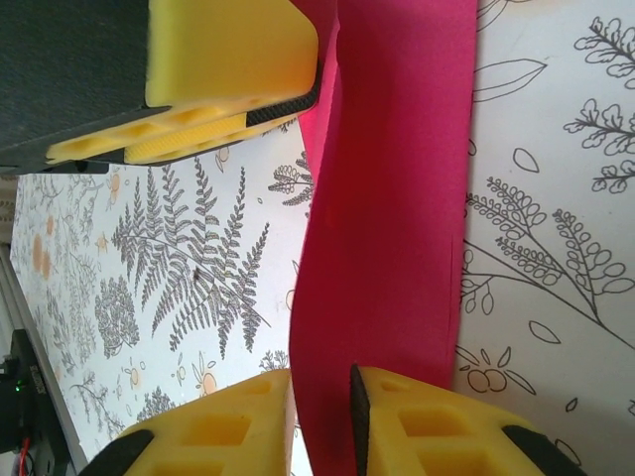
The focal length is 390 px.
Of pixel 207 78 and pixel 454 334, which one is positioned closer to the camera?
pixel 207 78

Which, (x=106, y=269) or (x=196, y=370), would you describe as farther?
(x=106, y=269)

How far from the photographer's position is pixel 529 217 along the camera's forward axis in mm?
83

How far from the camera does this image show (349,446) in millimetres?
93

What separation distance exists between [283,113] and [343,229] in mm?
40

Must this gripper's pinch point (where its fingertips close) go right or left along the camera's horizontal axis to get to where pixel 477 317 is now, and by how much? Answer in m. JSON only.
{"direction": "right", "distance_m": 0.036}

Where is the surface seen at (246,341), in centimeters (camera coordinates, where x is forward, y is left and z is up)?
(15.0, 2.9, -4.0)

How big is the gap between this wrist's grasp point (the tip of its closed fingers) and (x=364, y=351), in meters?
0.013

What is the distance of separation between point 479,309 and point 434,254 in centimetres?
1.7

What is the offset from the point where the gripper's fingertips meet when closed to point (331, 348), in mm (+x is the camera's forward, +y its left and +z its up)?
(0, -2, 9)

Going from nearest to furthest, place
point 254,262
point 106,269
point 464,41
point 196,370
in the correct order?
point 464,41 < point 254,262 < point 196,370 < point 106,269

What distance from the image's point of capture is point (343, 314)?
9.8cm

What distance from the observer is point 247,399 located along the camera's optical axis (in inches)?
2.88

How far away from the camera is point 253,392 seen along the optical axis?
0.077 meters

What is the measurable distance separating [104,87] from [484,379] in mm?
98

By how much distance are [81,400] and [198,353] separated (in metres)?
0.179

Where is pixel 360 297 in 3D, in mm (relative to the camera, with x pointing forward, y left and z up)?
(100, -10, -15)

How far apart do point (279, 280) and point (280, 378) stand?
0.058m

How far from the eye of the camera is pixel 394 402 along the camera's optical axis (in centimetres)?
7.1

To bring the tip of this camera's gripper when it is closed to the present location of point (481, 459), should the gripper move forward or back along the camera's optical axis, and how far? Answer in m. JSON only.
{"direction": "back", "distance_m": 0.036}

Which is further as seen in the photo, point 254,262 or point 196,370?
point 196,370

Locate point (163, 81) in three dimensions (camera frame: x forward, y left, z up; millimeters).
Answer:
(67, 27, 27)

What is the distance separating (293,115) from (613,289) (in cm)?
9.1

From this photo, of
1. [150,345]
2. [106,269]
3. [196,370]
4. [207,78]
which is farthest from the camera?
[106,269]

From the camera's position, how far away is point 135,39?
0.065 meters

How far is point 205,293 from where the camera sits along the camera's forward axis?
171 mm

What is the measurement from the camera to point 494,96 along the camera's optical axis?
3.51 inches
